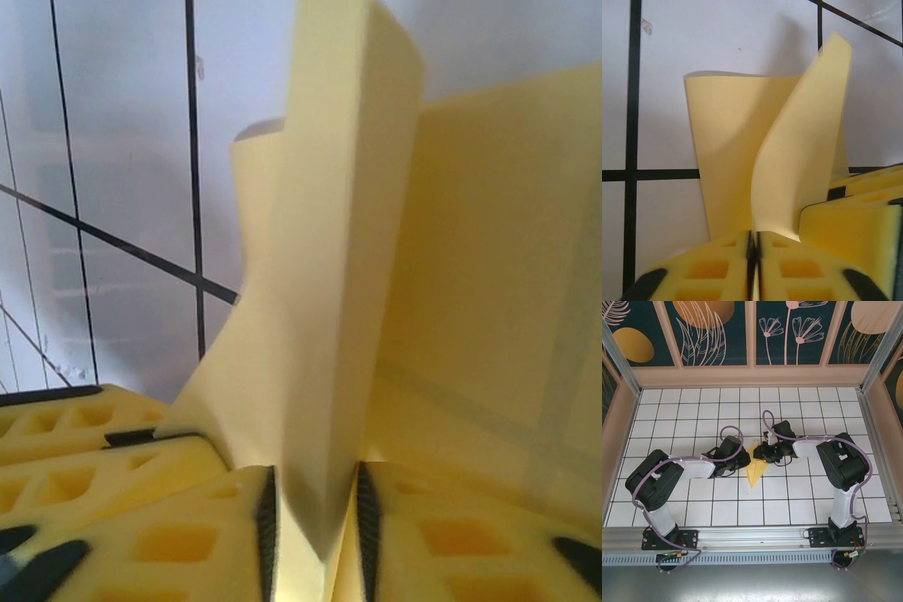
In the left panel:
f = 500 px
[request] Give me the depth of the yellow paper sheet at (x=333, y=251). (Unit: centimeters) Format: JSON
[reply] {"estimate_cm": 9.6}
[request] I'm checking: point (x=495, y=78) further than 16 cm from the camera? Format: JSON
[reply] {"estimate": false}
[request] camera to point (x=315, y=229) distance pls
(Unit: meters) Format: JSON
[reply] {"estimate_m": 0.100}
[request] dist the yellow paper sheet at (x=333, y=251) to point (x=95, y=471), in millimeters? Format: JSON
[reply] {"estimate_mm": 65}
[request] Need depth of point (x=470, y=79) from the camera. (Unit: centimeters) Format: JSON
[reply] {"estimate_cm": 7.1}
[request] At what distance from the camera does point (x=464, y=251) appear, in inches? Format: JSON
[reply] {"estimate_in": 3.1}
